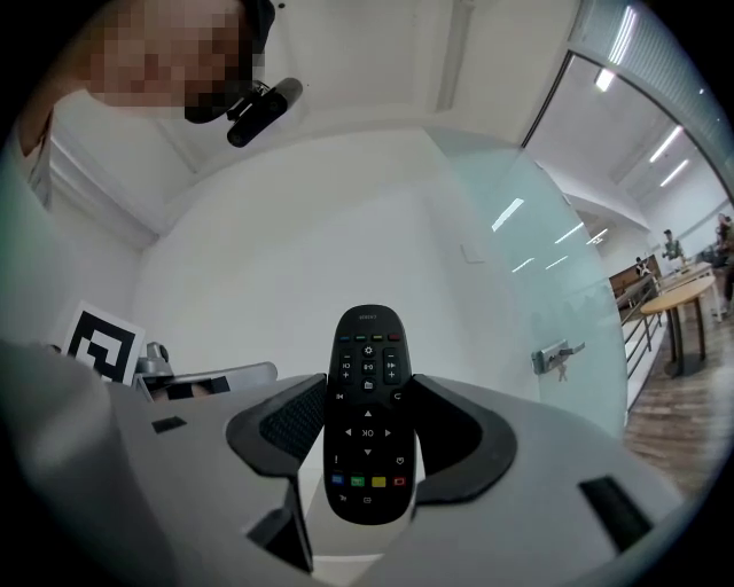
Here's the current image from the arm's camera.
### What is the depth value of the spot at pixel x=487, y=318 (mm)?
roughly 550 millimetres

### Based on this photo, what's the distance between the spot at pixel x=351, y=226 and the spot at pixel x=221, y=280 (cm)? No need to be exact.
roughly 63 centimetres

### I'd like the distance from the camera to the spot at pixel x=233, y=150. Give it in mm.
roughly 1058 millimetres

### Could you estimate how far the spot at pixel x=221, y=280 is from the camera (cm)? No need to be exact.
roughly 64 centimetres

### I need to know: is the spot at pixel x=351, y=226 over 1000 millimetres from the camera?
no

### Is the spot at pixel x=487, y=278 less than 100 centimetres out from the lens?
yes

